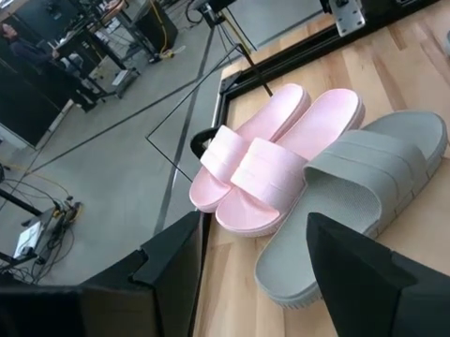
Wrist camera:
If the grey slide located at (356,202) and the pink slides located at (272,149) were accidentally swapped, on which side of the grey slide located at (356,202) would the pink slides located at (272,149) then be, left or right?
right
If the pink slides located at (272,149) had been mistakenly moved to exactly where the grey slide located at (356,202) is, which way would it need to go back in the image, right or left?
left
